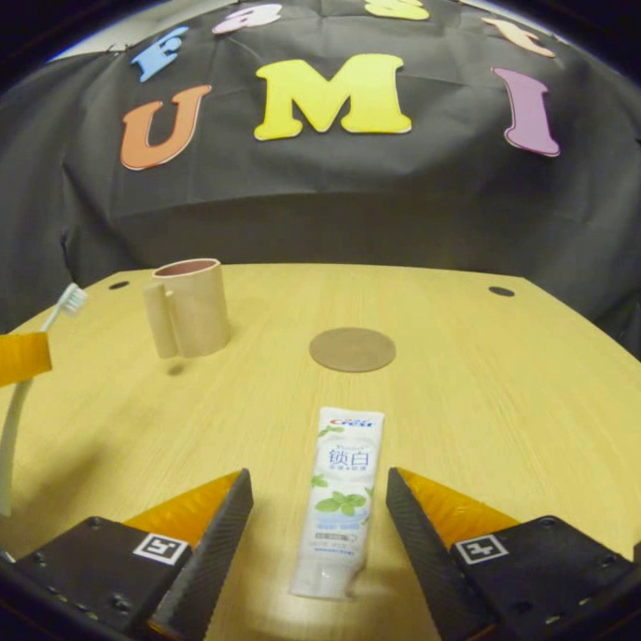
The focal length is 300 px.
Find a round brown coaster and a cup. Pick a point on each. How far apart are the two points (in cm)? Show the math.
Round brown coaster: pixel (351, 348), depth ~ 32.4 cm
Cup: pixel (188, 307), depth ~ 27.9 cm
Gap across the image ~ 17.3 cm
Depth gap = 32.4 - 27.9 = 4.5 cm
Total distance = sqrt(gap across the image**2 + depth gap**2) = sqrt(17.3**2 + 4.5**2) = 17.9 cm
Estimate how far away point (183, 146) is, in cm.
53.5
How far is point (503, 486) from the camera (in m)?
0.153
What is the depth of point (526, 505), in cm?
13.4
